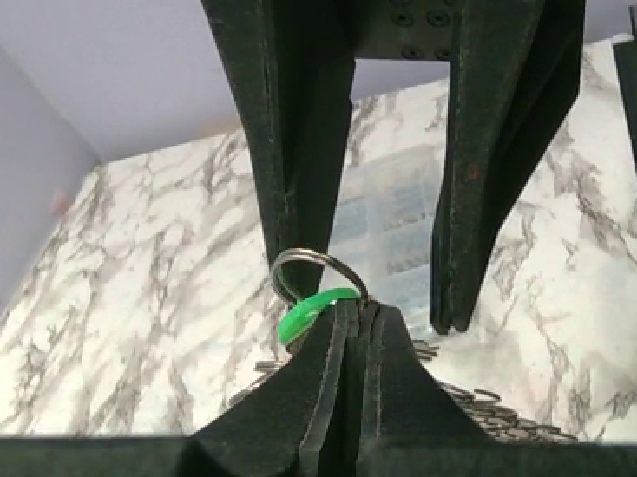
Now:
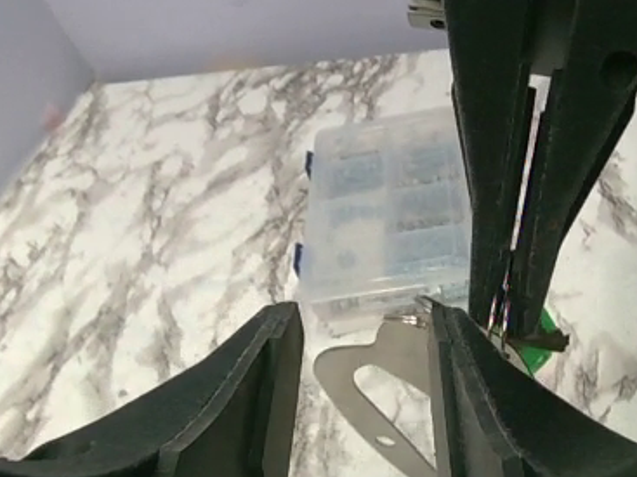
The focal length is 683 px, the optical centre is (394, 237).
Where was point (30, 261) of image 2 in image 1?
[50, 345]
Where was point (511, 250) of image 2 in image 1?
moved
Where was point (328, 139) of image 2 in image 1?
hidden
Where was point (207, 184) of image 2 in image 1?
[207, 249]
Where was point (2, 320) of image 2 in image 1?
[29, 405]
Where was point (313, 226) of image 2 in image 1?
hidden
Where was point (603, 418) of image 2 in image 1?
[598, 439]
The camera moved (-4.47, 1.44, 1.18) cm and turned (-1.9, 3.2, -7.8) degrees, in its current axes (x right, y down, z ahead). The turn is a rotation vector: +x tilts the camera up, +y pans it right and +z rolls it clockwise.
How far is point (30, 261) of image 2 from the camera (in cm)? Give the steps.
Match in image 1: (50, 345)
Lens distortion: small
Corrected for the turn = (50, 345) rotated by (1.9, -3.2, 7.8) degrees = (-8, 273)
Shift in x = -8 - 30 = -38 px
Pixels from centre = -8 - 394 = -402 px
Depth = (focal length · move right - pixels from centre · move ahead) / shift = (683 · (-4.47) - (-402) · 1.18) / (-38) = (-3053.01 - (-474.36)) / (-38) = -2578.65 / (-38) = 67.9 cm
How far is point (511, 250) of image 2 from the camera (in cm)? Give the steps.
Match in image 1: it moved, so can't triangulate
Depth by eye ≈ 17.9 cm
